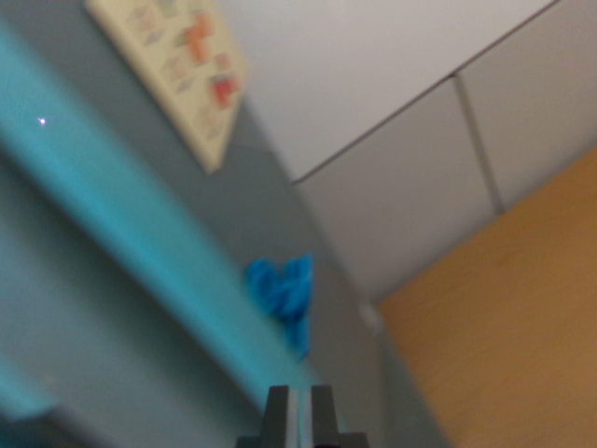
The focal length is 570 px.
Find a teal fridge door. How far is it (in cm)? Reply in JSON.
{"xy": [140, 232], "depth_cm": 16.2}
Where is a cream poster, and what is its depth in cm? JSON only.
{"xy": [182, 65], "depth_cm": 24.0}
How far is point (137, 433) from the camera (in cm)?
20.6
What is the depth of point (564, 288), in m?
0.543
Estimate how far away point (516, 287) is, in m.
0.571
